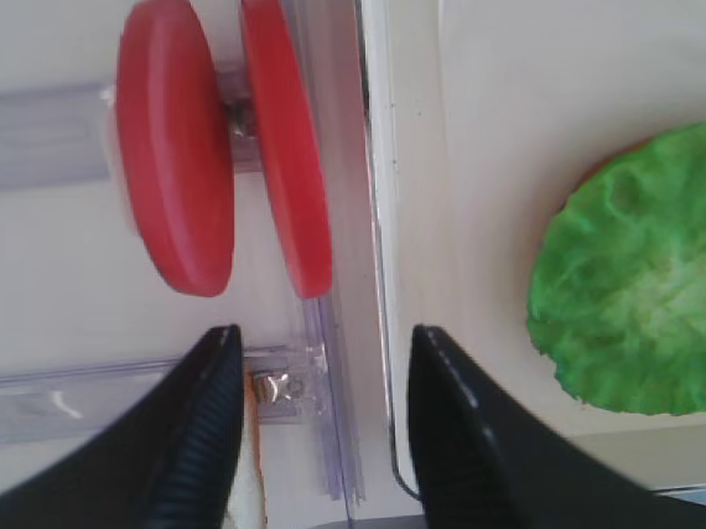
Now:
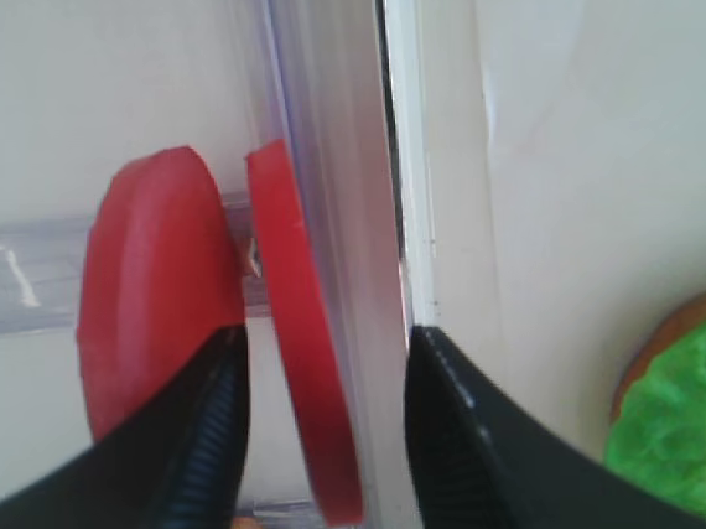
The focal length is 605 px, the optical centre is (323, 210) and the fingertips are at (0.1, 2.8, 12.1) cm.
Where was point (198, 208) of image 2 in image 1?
[196, 62]
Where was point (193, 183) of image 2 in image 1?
[191, 35]
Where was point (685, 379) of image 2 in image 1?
[595, 213]
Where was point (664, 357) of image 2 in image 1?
[578, 194]
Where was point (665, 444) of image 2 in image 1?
[580, 272]
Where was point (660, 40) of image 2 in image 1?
out of view
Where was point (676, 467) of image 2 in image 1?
[590, 293]
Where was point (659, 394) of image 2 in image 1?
[574, 226]
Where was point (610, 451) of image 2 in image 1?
[533, 280]
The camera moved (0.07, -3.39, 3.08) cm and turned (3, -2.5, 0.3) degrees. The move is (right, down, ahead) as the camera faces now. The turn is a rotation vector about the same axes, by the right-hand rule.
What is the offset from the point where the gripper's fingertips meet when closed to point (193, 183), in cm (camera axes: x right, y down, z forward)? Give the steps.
Match in image 1: (191, 35)
Lens distortion: small
Without the rotation = (191, 35) rotated by (-3, 2.5, -0.3) degrees = (219, 71)
Shift in y = 71 - 183 = -112 px
Pixels from centre = 71 - 210 = -139 px
Depth = (focal length * move down - pixels from centre * move ahead) / shift = (605 * (-3.39) - (-139) * 3.08) / (-112) = (-2050.95 - (-428.12)) / (-112) = -1622.83 / (-112) = 14.5 cm
Right of the camera = (x - centre x) * depth / focal length = (193 - 323) * 14.5 / 605 = -3.1 cm
Down from the camera = (y - centre y) * depth / focal length = (183 - 210) * 14.5 / 605 = -0.6 cm
Offset = (right, down, depth) - fingertips = (-3.1, -0.6, 14.5) - (0.1, 2.8, 12.1) = (-3.2, -3.4, 2.4) cm
Between the fingers? no
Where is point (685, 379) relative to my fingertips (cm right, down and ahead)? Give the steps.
Match in image 1: (595, 213)
Lens distortion: small
Without the rotation = (595, 213) rotated by (-3, 2.5, -0.3) degrees = (628, 244)
Shift in y = 244 - 379 = -135 px
Pixels from centre = 244 - 210 = 34 px
Depth = (focal length * move down - pixels from centre * move ahead) / shift = (605 * (-3.39) - 34 * 3.08) / (-135) = (-2050.95 - 104.72) / (-135) = -2155.67 / (-135) = 16.0 cm
Right of the camera = (x - centre x) * depth / focal length = (685 - 323) * 16.0 / 605 = 9.6 cm
Down from the camera = (y - centre y) * depth / focal length = (379 - 210) * 16.0 / 605 = 4.5 cm
Offset = (right, down, depth) - fingertips = (9.6, 4.5, 16.0) - (0.1, 2.8, 12.1) = (9.5, 1.7, 3.9) cm
Between the fingers? no
